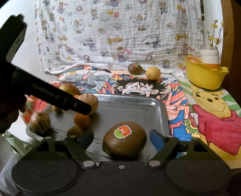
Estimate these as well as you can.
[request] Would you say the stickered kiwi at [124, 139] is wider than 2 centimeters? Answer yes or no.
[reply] yes
